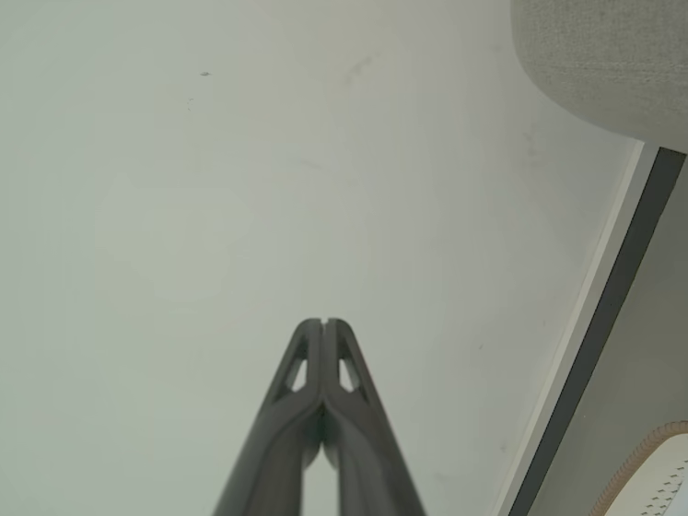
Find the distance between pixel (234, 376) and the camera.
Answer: ~0.637 m
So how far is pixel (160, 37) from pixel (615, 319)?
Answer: ~0.685 m
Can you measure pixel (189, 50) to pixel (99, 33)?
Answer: ~0.092 m
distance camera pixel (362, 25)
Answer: ~0.496 m
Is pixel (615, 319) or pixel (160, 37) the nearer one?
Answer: Pixel (160, 37)
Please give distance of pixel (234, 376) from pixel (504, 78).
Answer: ~0.518 m
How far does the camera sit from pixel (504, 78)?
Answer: ~0.527 m
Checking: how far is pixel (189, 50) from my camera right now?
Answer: ~0.488 m
